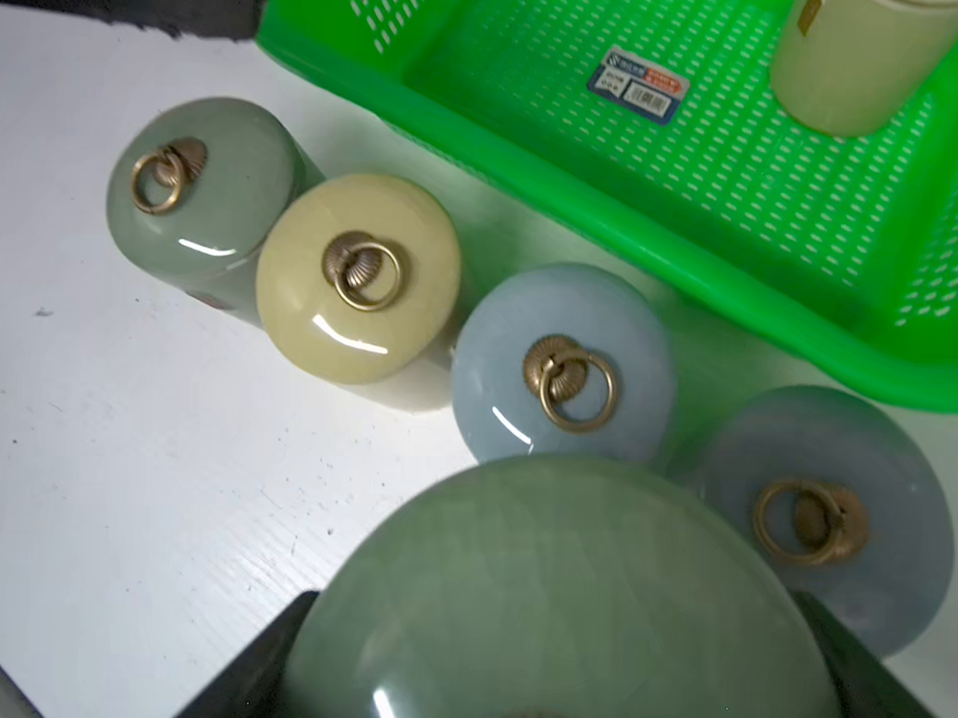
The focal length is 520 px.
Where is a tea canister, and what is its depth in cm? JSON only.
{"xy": [212, 170], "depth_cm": 20.5}
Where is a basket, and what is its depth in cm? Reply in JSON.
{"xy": [926, 254], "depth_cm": 25.8}
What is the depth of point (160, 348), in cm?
28.4
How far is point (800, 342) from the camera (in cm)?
17.2
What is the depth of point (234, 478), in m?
0.263
